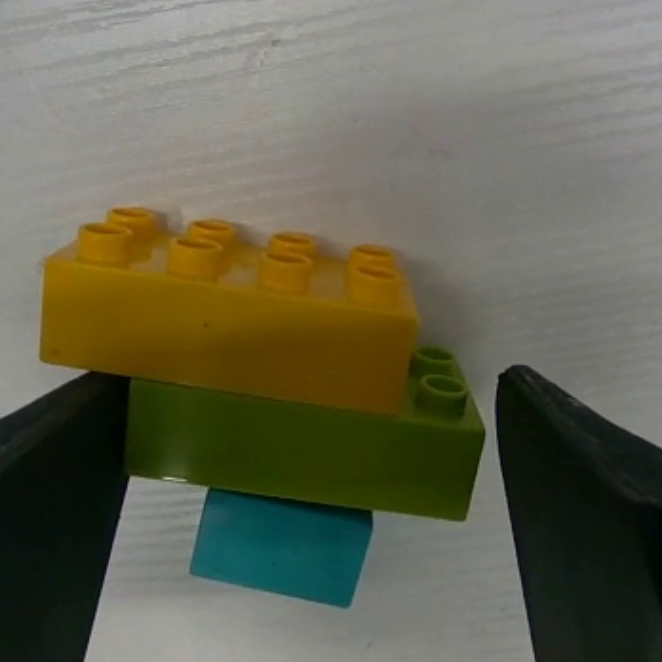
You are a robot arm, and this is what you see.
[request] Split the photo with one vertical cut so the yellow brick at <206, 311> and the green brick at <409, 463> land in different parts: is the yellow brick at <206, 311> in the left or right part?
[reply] left
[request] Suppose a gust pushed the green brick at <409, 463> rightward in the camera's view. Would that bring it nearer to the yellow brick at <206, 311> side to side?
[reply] no
